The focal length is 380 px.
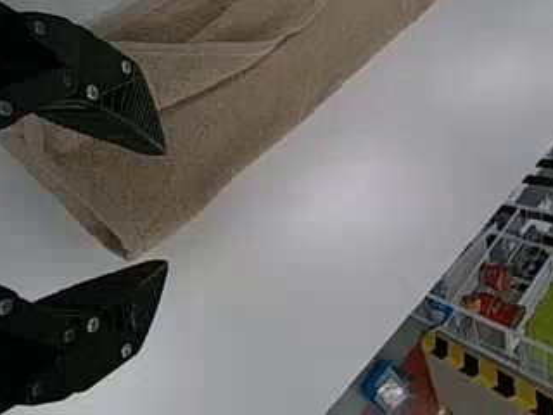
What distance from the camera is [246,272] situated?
37.8cm

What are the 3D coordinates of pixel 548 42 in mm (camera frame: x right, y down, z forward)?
(507, -308, 661)

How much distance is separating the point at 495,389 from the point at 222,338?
2154mm

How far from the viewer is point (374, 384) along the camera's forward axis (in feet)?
6.436

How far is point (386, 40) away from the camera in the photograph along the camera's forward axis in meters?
0.401

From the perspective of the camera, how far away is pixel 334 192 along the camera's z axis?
0.425 m

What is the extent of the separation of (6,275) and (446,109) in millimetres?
527

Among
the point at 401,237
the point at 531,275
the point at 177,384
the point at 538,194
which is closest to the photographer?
the point at 177,384

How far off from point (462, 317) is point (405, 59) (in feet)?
5.030

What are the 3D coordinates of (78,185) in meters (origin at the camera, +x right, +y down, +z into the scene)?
(-0.133, -0.015, 0.260)

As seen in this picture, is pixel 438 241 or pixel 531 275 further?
pixel 531 275

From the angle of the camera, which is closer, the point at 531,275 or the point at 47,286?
the point at 47,286

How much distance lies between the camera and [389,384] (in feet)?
6.480

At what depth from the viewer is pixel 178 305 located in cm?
34.3

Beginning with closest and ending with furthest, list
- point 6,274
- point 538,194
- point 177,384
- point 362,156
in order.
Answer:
point 6,274
point 177,384
point 362,156
point 538,194

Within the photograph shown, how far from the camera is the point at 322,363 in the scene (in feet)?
1.571

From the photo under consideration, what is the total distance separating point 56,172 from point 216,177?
0.115 metres

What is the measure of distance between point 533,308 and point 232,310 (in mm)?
1541

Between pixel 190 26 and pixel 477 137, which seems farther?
pixel 477 137

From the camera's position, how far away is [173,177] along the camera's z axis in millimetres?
301

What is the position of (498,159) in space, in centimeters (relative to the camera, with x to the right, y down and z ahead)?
(39.8, -8.5, 64.4)

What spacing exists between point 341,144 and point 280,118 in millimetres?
100

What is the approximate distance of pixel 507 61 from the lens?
0.588 meters
